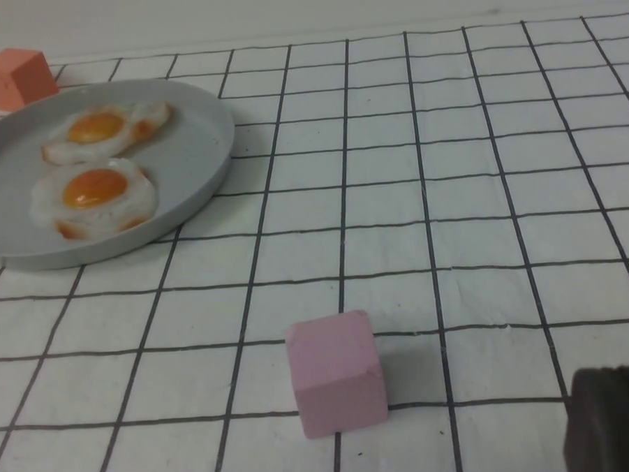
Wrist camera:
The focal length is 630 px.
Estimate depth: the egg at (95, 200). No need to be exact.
0.38 m, roughly.
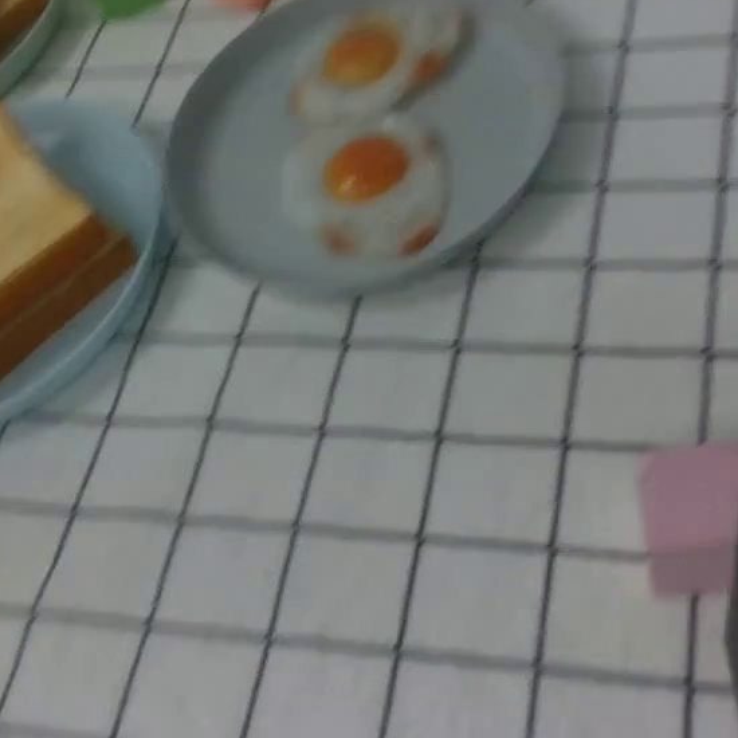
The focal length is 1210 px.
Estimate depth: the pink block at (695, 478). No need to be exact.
0.39 m, roughly.
